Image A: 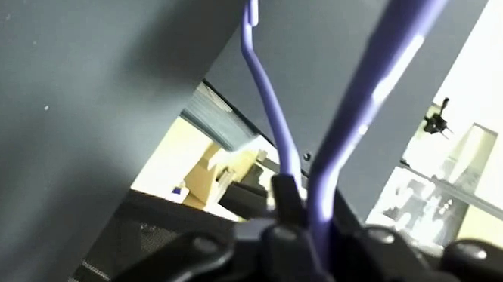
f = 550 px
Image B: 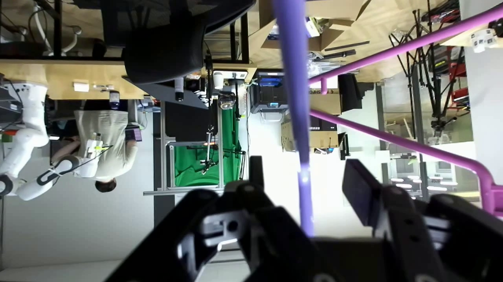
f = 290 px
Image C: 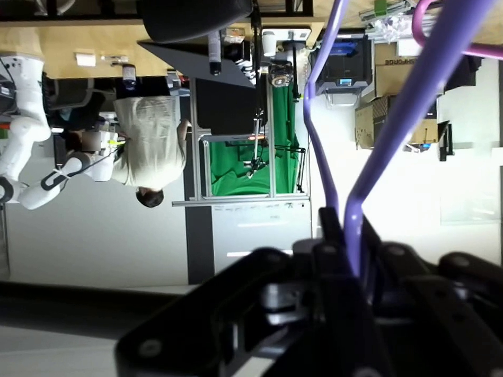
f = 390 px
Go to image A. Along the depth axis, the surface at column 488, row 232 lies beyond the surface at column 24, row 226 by 4474 millimetres.
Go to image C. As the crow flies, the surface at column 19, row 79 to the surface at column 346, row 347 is 2373 millimetres.
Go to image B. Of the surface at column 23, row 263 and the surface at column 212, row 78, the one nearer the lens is the surface at column 212, row 78.
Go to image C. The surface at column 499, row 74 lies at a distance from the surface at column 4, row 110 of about 5011 millimetres.
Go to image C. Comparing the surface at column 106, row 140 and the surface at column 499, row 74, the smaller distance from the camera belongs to the surface at column 106, row 140.
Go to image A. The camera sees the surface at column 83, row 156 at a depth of 410 millimetres.
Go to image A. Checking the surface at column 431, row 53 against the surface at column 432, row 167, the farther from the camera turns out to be the surface at column 432, row 167.
